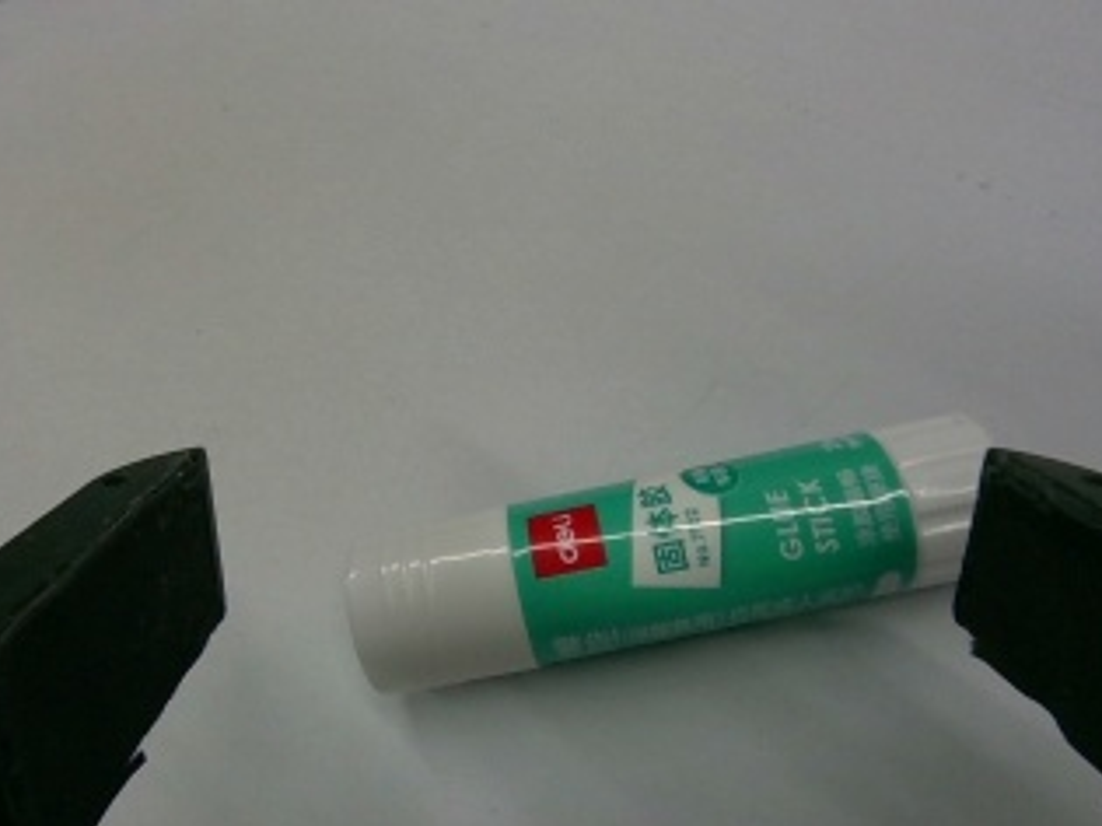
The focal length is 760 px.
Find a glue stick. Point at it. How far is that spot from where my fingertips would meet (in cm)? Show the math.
Where the fingertips would meet: at (576, 463), depth ≈ 11.2 cm
Glue stick: at (701, 551), depth ≈ 11.0 cm
Ahead = object depth - fingertip depth = 11.0 - 11.2 = -0.2 cm
Right of the fingertips ≈ 1.8 cm
Down from the fingertips ≈ 1.2 cm
Total distance = √(ahead² + right² + down²) = √((-0.2)² + 1.8² + 1.2²) = 2.2 cm
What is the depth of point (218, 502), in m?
0.16
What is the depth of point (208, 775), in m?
0.13
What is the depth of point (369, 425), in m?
0.16
